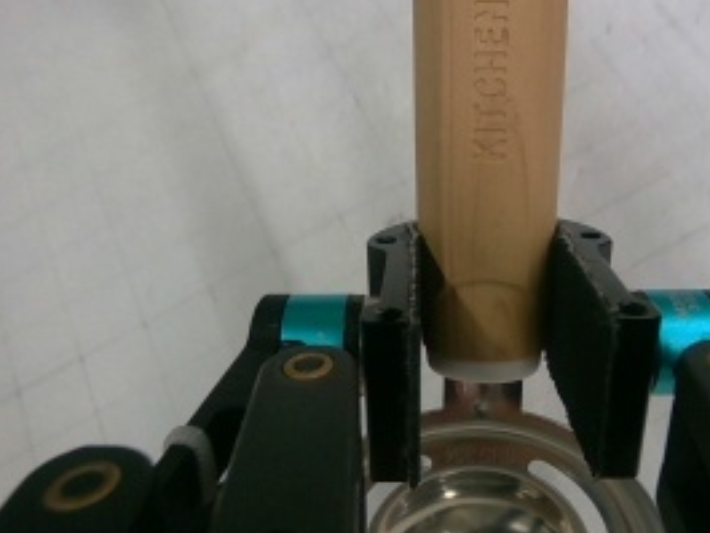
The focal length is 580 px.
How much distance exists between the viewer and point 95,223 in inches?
8.19

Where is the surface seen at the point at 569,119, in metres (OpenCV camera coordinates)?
(0.066, -0.046, 0.173)

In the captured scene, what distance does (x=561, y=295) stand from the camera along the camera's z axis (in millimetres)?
90

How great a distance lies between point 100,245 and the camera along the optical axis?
20.5 centimetres

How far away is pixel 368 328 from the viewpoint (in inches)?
2.91

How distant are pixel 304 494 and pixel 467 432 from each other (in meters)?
0.046

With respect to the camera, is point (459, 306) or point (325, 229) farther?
point (325, 229)

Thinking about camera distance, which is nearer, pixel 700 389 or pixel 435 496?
pixel 700 389

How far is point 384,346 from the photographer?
74 millimetres

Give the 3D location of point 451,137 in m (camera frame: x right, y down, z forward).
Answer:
(0.015, -0.020, 0.089)

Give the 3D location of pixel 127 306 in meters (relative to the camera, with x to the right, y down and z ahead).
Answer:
(-0.072, 0.013, 0.196)

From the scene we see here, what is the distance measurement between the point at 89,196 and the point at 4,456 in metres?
0.086

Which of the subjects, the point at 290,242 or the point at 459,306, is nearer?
the point at 459,306

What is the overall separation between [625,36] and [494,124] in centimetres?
12.1

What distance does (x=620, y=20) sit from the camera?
17.6 centimetres

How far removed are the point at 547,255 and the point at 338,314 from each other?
0.119 ft

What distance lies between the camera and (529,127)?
8.7 cm

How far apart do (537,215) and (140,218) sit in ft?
0.495

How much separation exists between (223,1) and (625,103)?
150 mm

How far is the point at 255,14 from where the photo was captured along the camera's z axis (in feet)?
0.708

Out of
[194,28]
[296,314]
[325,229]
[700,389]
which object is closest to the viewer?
[700,389]

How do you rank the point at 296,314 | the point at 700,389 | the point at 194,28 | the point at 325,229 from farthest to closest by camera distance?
the point at 194,28 → the point at 325,229 → the point at 296,314 → the point at 700,389

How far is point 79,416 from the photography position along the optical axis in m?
0.189
